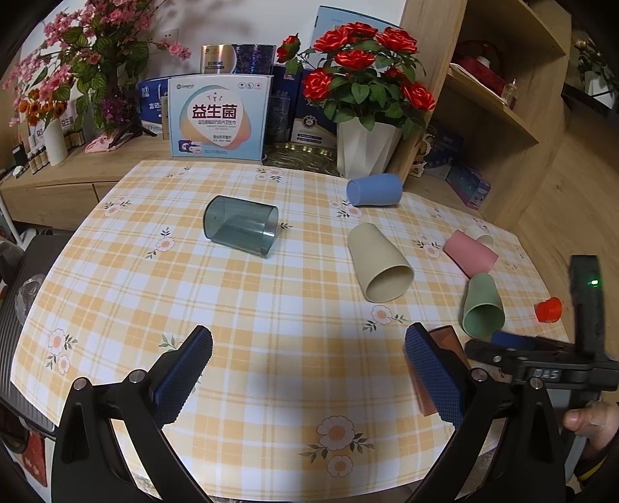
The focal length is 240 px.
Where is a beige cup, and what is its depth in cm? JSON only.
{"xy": [390, 283], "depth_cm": 33.2}
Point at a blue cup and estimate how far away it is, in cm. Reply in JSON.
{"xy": [381, 189], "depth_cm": 46.4}
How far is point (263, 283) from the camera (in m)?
0.305
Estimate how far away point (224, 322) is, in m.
0.256
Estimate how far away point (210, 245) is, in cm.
33.1
